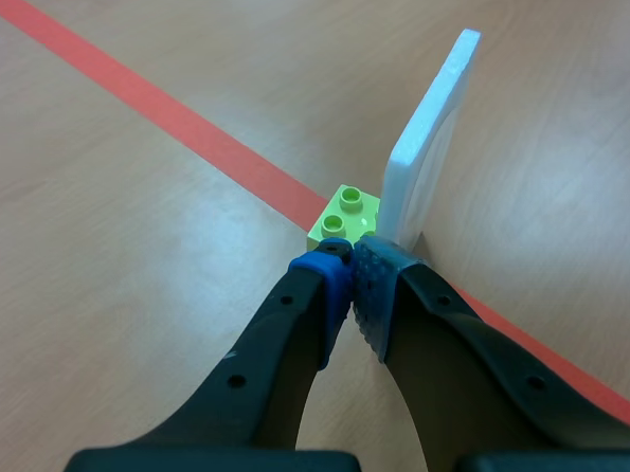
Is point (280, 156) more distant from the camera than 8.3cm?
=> Yes
